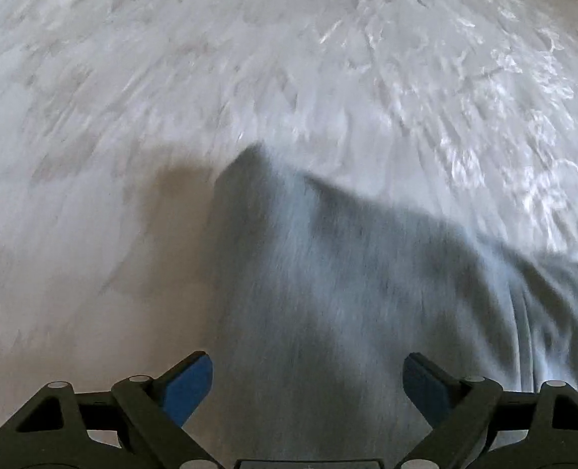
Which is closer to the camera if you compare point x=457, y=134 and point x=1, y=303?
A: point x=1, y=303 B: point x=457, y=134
A

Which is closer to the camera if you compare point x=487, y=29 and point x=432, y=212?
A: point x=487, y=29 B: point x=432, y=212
B

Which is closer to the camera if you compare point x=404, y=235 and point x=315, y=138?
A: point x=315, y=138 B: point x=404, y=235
B

